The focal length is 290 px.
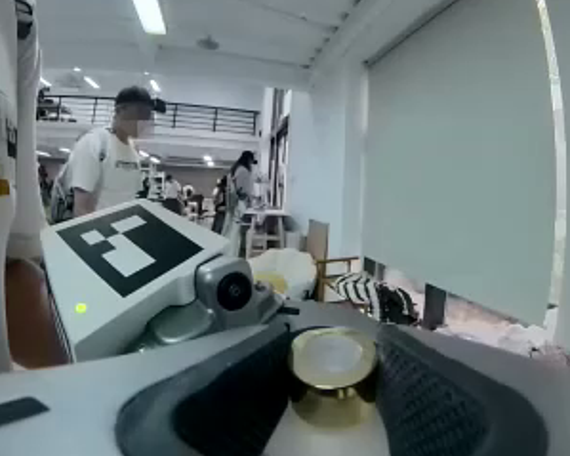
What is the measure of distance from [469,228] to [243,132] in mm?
5101

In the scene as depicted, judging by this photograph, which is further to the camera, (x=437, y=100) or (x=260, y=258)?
(x=260, y=258)

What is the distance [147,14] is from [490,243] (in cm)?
279.9

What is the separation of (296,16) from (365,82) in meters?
0.94

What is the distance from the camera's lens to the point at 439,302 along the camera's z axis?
5.774ft

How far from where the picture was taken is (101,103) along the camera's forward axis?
5.57 metres

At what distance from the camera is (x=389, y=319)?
154.8 centimetres

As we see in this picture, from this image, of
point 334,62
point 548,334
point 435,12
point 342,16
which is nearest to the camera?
point 548,334

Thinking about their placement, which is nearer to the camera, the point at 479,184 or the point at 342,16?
the point at 479,184

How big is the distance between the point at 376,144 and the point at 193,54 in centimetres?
257.3

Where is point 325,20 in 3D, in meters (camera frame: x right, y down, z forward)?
(0.330, -1.956, 2.258)

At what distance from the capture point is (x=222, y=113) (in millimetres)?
5678

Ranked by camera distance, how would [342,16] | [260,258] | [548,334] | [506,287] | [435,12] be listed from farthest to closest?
[260,258], [342,16], [435,12], [506,287], [548,334]

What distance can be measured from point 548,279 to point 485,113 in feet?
2.87

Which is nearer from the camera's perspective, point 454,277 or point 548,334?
point 548,334

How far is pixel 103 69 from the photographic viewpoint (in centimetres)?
301.6

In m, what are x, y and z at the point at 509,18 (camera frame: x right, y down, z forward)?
(1.094, -1.013, 0.910)

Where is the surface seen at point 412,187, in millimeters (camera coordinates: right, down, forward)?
(883, -264, 1845)

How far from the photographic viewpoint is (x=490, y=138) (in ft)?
3.81

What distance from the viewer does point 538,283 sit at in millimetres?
950

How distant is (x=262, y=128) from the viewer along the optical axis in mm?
5608

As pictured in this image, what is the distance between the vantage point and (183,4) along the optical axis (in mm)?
2133

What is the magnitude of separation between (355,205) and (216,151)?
12.836ft
